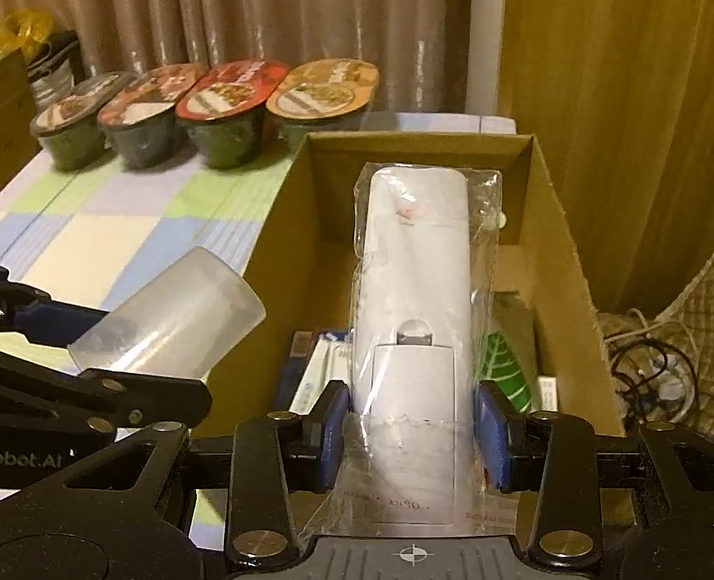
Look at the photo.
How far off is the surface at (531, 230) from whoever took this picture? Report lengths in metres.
The z-distance from the camera to the surface at (531, 230) is 0.459 m.
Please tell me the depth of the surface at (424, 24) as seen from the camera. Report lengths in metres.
The distance from the camera to the surface at (424, 24) is 1.418 m.
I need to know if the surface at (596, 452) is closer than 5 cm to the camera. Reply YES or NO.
NO
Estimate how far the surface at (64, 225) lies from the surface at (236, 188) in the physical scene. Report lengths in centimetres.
The direct distance between the surface at (236, 188) and the surface at (64, 225) works out to 24.5 cm.
